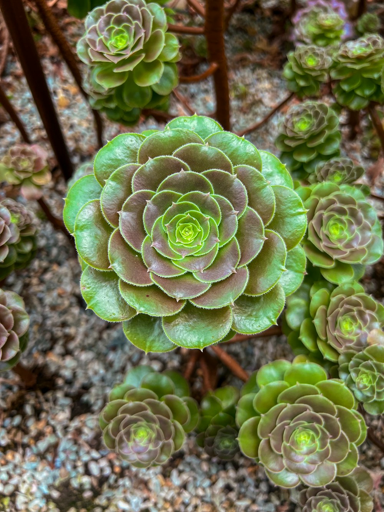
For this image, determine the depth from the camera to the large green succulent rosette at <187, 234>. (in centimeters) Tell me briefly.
Roughly 39.7 cm.
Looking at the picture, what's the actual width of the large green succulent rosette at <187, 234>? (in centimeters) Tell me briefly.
roughly 17.0 cm
